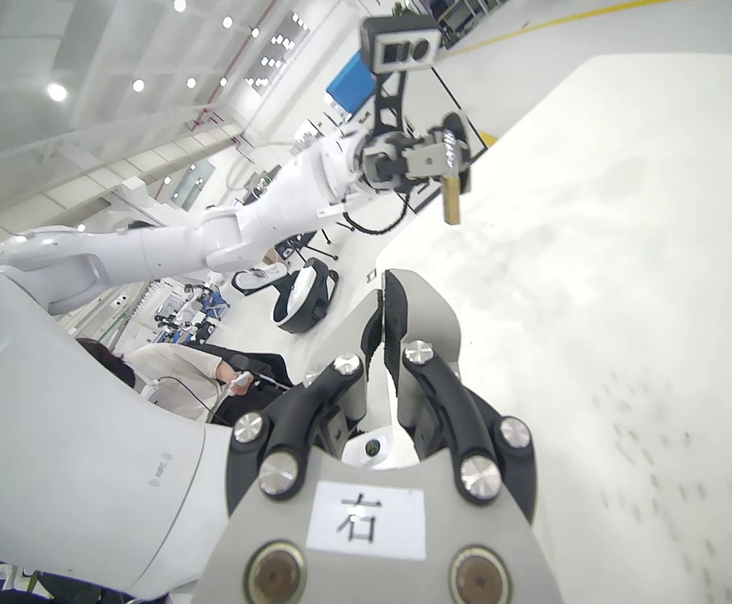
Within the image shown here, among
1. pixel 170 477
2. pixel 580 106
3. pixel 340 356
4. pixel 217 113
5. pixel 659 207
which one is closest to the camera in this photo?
pixel 340 356

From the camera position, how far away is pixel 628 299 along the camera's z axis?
23.0cm

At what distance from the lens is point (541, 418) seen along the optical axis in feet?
0.762

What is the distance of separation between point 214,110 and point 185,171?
4.556 feet

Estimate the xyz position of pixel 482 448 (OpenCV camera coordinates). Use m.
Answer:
(0.026, 0.037, 0.061)

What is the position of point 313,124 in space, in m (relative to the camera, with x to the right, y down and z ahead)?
(-1.153, -3.323, 5.406)

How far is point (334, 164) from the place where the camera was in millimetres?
354

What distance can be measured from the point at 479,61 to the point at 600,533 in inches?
204.77

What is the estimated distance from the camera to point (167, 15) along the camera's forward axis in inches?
118.52

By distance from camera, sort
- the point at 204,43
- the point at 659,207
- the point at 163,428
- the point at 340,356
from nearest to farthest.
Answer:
the point at 340,356
the point at 659,207
the point at 163,428
the point at 204,43

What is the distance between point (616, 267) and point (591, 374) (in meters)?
0.111

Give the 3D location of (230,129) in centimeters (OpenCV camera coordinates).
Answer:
(-296.9, -336.0, 554.3)

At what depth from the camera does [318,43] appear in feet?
15.902

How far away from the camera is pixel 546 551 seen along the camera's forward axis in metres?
0.179

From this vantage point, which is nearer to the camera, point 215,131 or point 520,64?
point 520,64

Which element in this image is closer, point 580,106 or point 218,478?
point 218,478

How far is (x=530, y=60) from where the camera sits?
2.578m

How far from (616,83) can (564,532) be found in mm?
578

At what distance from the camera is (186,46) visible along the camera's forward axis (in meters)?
3.731

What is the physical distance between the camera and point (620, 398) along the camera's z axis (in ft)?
0.645

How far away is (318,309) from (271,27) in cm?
564.5

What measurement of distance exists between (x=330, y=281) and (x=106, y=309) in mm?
4156

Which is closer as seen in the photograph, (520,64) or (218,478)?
(218,478)
